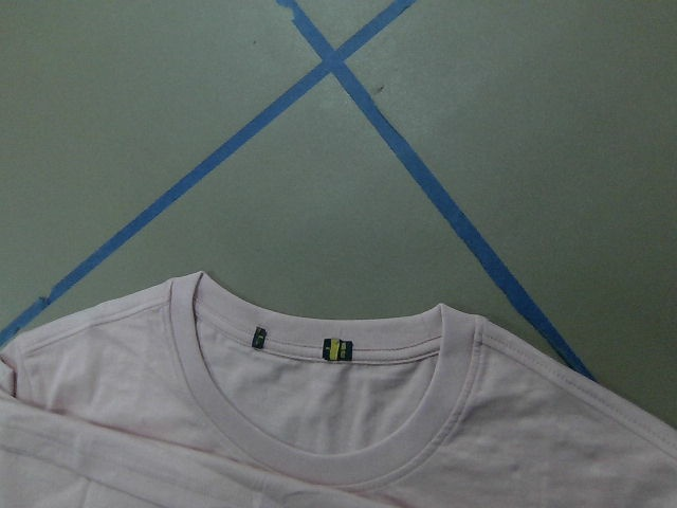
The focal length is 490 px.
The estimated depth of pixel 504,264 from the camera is 264 mm.
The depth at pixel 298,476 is 275 mm.
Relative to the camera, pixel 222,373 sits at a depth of 300 mm.
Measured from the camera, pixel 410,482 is 258 mm away.
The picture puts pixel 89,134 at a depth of 367 mm.
